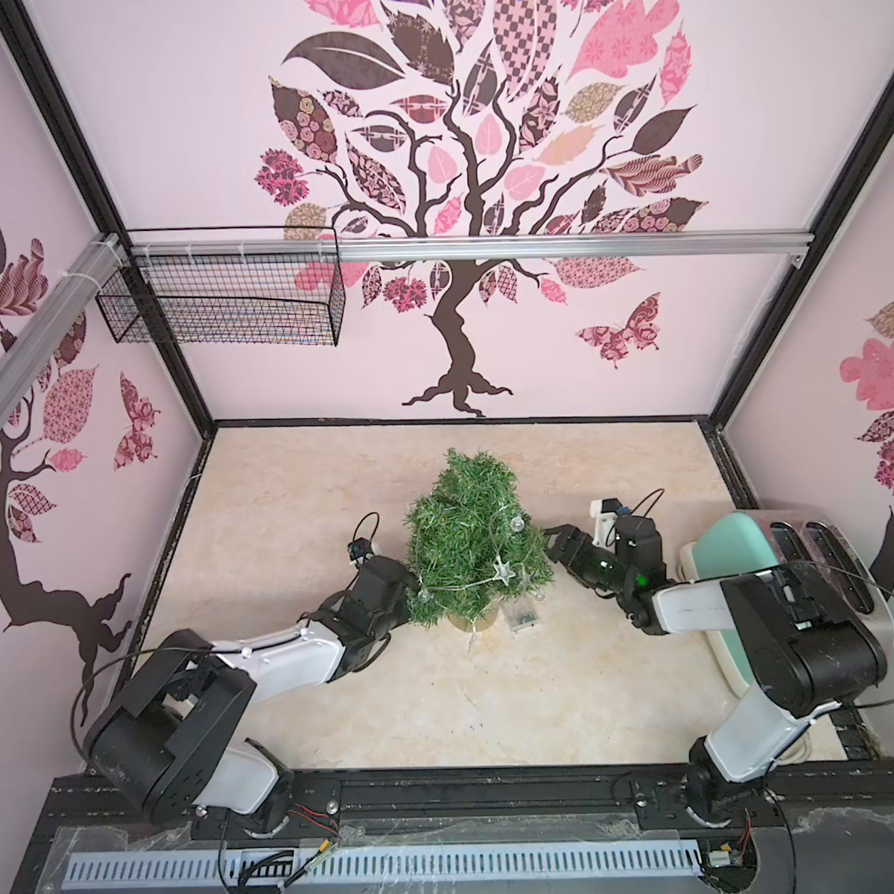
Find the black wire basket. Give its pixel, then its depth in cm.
(298, 300), 81.7 cm
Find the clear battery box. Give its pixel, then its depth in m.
(524, 615), 0.930 m
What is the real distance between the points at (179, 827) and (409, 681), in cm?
36.3
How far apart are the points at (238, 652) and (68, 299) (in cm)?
60.3
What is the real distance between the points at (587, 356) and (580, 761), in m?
0.781
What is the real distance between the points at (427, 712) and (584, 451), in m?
0.645
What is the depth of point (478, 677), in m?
0.873
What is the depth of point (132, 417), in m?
0.993
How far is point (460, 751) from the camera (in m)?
0.804
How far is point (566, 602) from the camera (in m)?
0.957
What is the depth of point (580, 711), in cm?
83.9
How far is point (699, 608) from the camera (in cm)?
63.4
